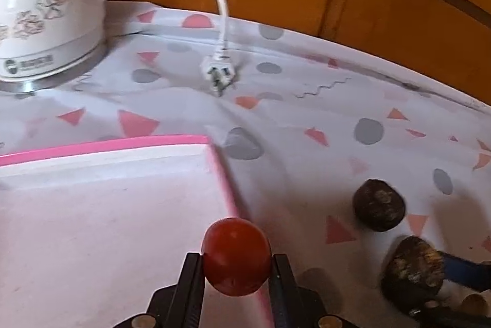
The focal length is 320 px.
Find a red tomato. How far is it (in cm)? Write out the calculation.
Location: (235, 248)
Edges: (234, 217), (238, 295)
Size in pixels = √((238 - 234)² + (295 - 217)²) = 78 px
Actual size ≈ 2.9 cm
Distance from the camera = focal length × actual size / size in pixels = 320 × 2.9 / 78 = 11.9 cm
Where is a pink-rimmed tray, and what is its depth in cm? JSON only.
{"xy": [61, 241], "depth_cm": 17.0}
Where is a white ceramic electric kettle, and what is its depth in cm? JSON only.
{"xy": [38, 11], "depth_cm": 22.0}
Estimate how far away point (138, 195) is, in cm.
20.2
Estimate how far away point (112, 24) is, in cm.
34.9
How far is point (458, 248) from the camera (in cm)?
22.5
